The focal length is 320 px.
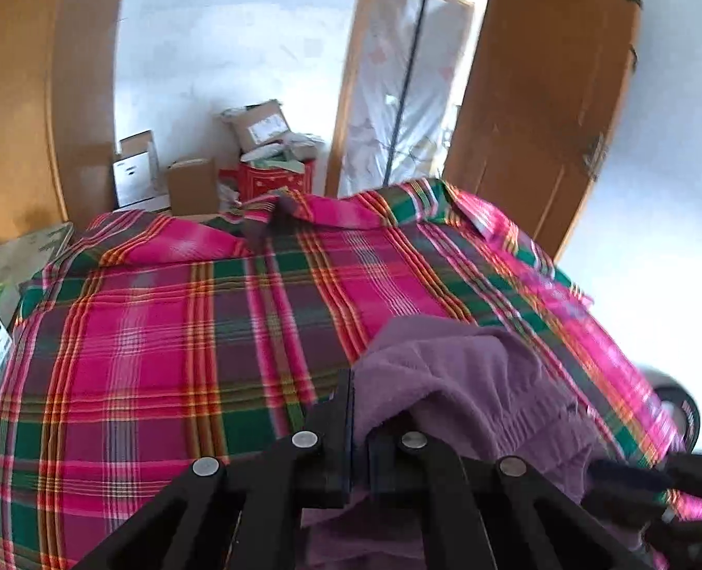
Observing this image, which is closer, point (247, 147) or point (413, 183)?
point (413, 183)

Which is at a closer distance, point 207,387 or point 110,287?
point 207,387

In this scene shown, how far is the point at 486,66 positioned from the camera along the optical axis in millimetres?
1341

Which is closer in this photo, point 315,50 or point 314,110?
point 315,50

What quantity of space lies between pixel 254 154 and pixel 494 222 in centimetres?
89.2

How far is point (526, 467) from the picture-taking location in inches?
2.52

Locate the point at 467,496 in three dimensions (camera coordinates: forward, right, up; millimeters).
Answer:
(58, 27, -49)

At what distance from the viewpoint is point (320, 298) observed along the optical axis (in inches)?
13.00

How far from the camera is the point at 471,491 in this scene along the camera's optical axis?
6.0cm

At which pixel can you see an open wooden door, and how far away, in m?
[545,110], 1.039 m

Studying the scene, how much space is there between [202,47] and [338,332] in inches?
49.05

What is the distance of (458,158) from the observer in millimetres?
1735

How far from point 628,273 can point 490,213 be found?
1097 mm

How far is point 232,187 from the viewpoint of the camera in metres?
1.189

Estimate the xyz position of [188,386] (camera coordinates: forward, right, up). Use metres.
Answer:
(0.224, -0.131, -0.080)

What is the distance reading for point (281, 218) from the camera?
405mm

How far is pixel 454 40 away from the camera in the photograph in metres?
1.387

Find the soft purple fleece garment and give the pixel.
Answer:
(472, 380)

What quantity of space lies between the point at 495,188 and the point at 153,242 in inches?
60.53
